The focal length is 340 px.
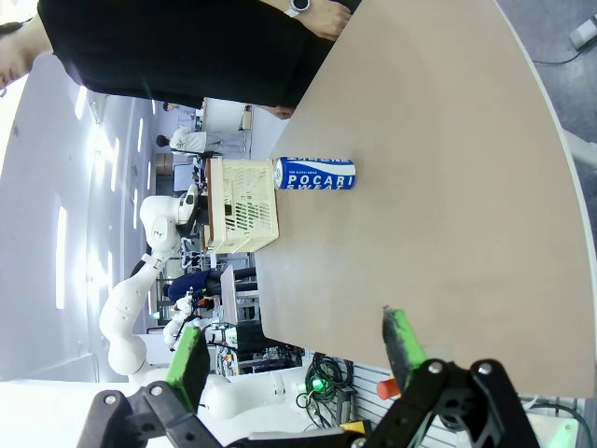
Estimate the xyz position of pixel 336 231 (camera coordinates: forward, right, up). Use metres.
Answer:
(0.644, 0.065, 0.001)

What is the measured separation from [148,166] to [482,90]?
6.031 metres

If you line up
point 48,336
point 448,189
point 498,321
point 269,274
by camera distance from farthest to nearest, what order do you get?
point 48,336 > point 269,274 > point 448,189 > point 498,321

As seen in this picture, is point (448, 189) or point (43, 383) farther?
point (43, 383)

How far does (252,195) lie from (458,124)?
2.291ft

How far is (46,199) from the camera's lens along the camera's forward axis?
2.816 meters

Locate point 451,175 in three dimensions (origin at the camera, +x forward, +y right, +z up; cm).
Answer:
(36.5, 17.3, 6.5)

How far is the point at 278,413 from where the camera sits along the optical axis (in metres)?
1.317

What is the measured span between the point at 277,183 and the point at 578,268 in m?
0.419

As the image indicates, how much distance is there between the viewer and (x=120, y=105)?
5.083 m

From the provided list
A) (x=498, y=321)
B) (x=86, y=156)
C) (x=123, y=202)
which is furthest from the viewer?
(x=123, y=202)

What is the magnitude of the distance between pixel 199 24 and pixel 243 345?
289.5 cm

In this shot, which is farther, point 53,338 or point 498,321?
point 53,338

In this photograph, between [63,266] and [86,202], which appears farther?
[86,202]

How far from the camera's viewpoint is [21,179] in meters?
2.303

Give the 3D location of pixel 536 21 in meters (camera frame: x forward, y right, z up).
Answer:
(1.019, 1.031, 0.928)

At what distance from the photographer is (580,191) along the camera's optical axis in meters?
0.222

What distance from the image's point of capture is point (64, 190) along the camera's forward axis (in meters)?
3.305

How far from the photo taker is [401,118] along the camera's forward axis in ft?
1.468

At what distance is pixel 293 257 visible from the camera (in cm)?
88.0

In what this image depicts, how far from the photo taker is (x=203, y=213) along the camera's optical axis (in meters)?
1.010

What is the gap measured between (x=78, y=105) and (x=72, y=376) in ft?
11.162

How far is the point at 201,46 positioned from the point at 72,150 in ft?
12.865
